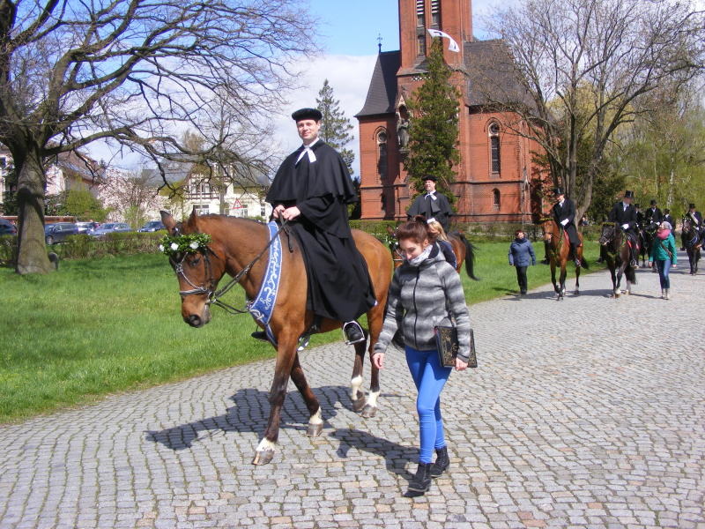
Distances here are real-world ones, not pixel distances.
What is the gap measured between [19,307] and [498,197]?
179ft

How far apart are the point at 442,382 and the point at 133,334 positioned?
29.0ft

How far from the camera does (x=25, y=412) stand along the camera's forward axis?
25.4 feet

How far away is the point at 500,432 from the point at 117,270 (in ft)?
72.3

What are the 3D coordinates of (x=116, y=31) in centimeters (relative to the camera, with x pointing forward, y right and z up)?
(2377, -793, 784)

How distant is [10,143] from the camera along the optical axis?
24.5m

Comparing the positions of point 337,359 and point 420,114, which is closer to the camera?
point 337,359

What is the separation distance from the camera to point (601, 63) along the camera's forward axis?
33156mm

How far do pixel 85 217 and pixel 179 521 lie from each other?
68.3 meters

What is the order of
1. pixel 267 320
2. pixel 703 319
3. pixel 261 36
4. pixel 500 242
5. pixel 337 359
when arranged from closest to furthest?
pixel 267 320 < pixel 337 359 < pixel 703 319 < pixel 261 36 < pixel 500 242

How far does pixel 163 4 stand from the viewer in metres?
24.2

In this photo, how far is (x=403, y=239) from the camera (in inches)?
202

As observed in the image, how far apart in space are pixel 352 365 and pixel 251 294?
422 centimetres

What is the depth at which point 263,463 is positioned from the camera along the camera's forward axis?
18.4 feet

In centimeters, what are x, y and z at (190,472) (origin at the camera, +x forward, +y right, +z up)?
(549, -126, -161)

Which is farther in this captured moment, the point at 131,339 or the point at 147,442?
the point at 131,339

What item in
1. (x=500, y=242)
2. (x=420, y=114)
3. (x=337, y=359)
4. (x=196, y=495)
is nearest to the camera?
(x=196, y=495)

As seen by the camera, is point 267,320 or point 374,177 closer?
point 267,320

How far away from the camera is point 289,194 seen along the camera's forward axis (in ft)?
20.9

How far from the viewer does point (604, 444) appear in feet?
19.4

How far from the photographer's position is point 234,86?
24.2 metres

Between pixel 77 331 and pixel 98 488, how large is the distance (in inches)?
333

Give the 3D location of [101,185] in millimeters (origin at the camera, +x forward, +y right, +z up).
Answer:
(31469, -11165, 3512)
